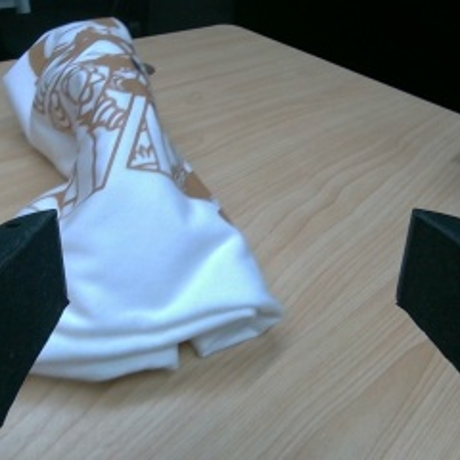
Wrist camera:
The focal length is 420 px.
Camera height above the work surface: 18.2 cm
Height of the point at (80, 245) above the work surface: 4.8 cm
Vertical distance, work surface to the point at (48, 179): 0.0 cm
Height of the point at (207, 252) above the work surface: 4.0 cm
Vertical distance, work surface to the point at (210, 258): 3.8 cm
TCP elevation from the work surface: 10.2 cm
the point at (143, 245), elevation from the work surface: 4.8 cm
